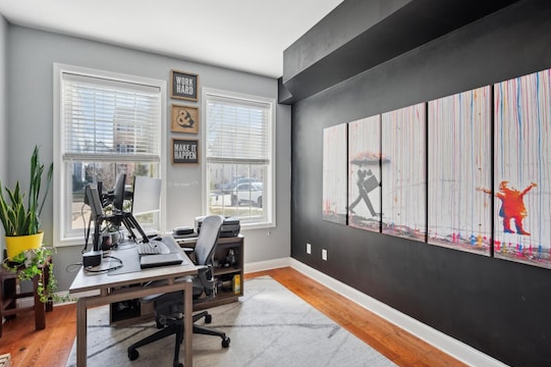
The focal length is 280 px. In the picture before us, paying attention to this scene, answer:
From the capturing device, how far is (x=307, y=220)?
3.82 metres

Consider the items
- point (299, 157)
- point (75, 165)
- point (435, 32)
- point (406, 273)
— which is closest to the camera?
point (435, 32)

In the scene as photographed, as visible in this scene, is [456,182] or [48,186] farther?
[48,186]

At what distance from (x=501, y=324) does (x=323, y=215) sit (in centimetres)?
191

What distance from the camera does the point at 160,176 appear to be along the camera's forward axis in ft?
10.7

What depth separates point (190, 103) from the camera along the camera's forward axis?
11.2ft

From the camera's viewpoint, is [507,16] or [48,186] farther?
[48,186]

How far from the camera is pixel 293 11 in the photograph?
2.44 m

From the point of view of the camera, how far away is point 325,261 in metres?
3.46

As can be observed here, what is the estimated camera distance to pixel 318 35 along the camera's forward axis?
8.67 ft

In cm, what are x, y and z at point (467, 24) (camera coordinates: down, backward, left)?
(-111, -195, -135)

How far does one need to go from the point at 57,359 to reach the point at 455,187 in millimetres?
3139

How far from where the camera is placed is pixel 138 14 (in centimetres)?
246

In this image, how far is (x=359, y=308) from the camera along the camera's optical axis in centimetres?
286

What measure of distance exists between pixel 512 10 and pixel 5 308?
4411mm

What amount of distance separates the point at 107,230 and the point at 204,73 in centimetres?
218

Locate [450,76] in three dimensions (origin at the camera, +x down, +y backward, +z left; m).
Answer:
(-0.79, -2.07, -1.30)

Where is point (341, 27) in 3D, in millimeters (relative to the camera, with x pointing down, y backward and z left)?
(-1331, -2349, -561)

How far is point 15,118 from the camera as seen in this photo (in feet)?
8.70

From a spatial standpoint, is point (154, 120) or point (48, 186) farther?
point (154, 120)

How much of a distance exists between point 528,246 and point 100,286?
243cm

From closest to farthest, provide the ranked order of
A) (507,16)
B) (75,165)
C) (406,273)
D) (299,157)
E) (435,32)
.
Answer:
(507,16), (435,32), (406,273), (75,165), (299,157)

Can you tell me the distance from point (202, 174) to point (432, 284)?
2680mm
